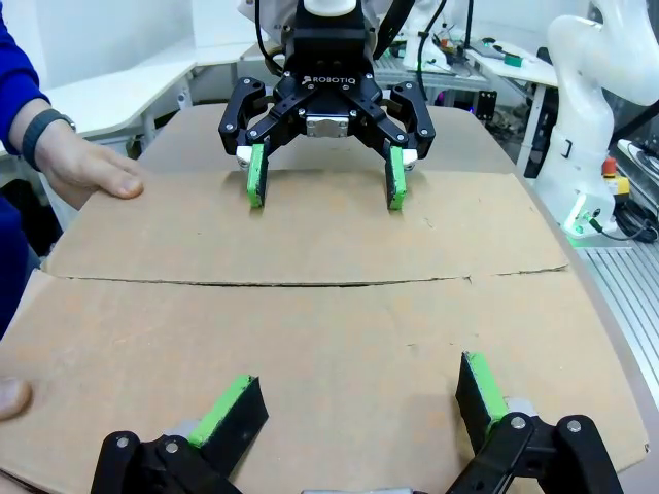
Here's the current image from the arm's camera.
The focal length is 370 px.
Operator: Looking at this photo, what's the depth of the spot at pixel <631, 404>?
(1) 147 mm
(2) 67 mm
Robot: (1) 147 mm
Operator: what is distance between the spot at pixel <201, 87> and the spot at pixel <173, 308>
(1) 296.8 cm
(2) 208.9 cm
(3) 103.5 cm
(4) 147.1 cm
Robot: (1) 296.8 cm
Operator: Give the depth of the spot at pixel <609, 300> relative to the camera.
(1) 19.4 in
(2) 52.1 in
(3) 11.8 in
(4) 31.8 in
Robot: (1) 19.4 in
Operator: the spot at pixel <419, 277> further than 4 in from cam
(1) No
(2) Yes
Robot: (2) Yes
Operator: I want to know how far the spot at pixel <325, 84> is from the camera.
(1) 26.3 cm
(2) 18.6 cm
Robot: (1) 26.3 cm
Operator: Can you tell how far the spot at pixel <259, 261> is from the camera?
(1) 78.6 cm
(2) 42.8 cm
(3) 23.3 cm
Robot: (3) 23.3 cm
